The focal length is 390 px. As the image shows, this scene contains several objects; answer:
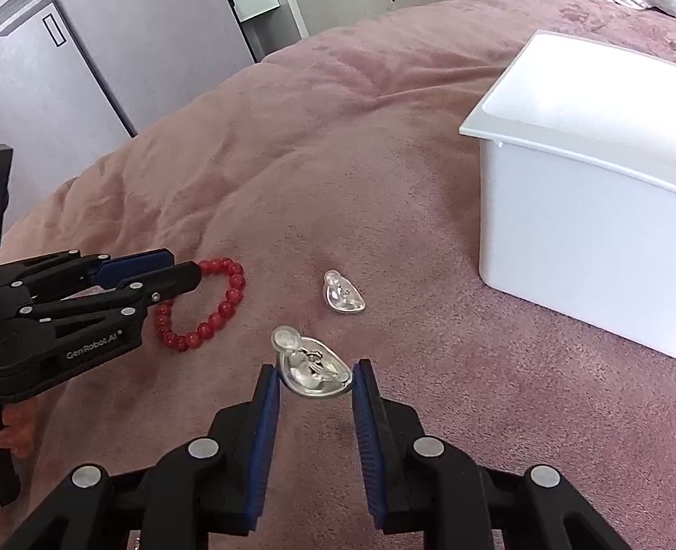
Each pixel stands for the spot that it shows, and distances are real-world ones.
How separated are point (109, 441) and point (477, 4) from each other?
2.181 ft

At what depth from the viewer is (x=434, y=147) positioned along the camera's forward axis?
269 mm

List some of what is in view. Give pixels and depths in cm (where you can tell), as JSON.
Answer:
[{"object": "wardrobe", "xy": [34, 33], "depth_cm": 85.6}, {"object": "white open box", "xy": [633, 209], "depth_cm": 10.7}, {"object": "clear plastic jewelry case", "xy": [312, 376]}]

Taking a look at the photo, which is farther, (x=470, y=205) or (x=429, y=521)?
(x=470, y=205)

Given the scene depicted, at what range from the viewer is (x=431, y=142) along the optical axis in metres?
0.274

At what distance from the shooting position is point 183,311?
0.243 m

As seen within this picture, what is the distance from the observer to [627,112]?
19.8 centimetres

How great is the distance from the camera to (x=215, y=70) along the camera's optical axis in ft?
4.496

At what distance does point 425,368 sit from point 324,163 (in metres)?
0.177

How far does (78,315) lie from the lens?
0.150 metres

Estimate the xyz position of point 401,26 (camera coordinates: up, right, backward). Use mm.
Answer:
(311, 83, -410)

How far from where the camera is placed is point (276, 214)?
10.54 inches

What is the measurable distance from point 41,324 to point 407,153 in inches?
9.96

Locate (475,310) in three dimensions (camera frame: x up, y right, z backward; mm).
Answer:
(-18, 71, -191)

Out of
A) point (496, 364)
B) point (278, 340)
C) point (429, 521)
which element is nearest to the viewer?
point (429, 521)

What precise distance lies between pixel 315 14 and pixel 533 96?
224.4cm

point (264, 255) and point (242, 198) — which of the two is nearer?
point (264, 255)

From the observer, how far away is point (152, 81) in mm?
1258
